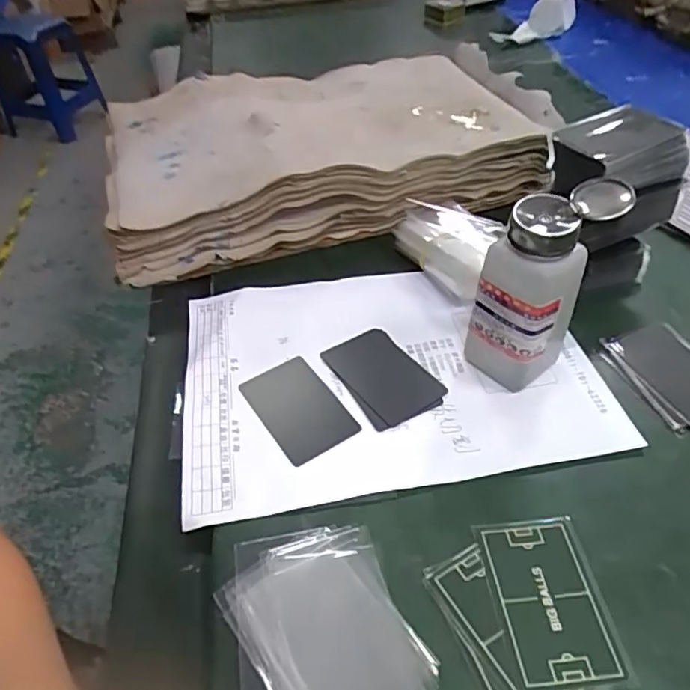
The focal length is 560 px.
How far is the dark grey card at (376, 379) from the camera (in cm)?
41.7
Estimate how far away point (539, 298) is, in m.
0.345
